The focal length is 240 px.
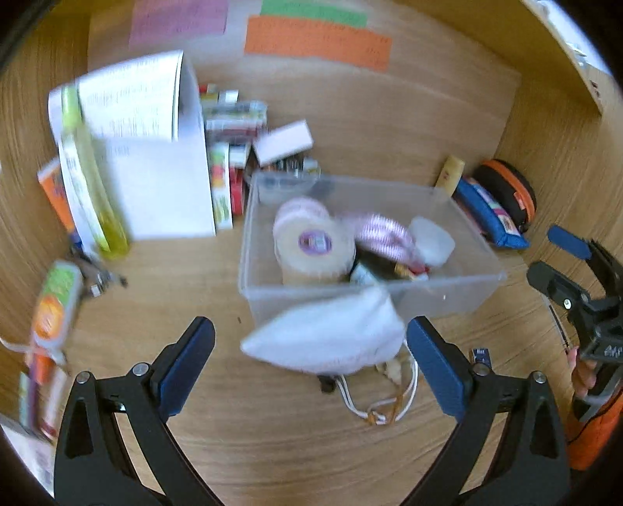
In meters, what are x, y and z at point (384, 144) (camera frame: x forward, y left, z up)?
(0.366, -0.123, 0.184)

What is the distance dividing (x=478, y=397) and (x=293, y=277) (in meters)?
0.151

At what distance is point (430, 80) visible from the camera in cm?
28.4

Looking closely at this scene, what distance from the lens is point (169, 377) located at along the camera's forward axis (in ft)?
0.201

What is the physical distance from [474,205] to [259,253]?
0.381m

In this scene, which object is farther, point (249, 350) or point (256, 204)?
point (256, 204)

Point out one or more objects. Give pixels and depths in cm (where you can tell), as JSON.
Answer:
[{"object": "clear plastic bin", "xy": [447, 288]}, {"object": "white drawstring pouch", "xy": [326, 334], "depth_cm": 13.2}]

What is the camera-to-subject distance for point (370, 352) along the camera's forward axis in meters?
0.143

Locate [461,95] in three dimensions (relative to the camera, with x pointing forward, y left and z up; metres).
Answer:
(0.300, -0.272, 0.285)

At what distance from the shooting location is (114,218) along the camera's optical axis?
21.5 cm

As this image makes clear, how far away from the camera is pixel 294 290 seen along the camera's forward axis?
6.03 inches

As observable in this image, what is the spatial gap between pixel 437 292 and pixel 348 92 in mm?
300

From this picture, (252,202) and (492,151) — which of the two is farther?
(492,151)

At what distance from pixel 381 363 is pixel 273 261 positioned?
0.129m

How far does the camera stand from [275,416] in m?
0.152

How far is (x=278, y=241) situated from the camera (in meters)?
0.193

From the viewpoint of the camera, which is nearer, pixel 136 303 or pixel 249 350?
pixel 249 350

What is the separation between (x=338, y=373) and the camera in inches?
6.54
